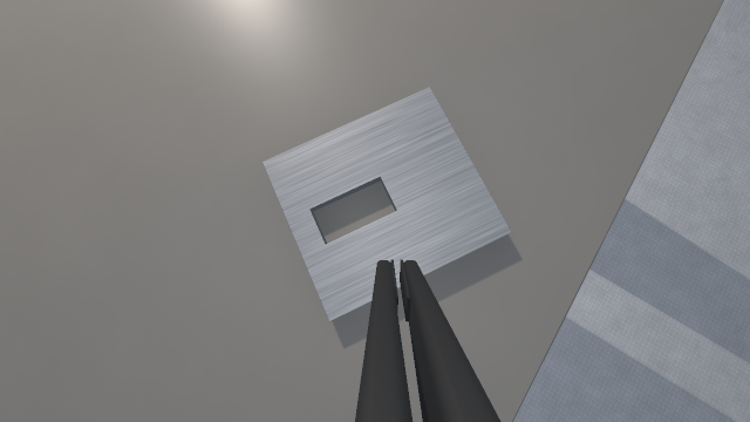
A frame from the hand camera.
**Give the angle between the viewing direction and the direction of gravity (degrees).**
10

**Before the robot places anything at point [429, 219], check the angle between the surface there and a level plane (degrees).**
0

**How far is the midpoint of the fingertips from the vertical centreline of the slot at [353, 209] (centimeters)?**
5.0

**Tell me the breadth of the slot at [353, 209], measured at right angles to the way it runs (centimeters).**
2.9

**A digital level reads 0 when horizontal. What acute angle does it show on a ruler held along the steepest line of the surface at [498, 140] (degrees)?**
0

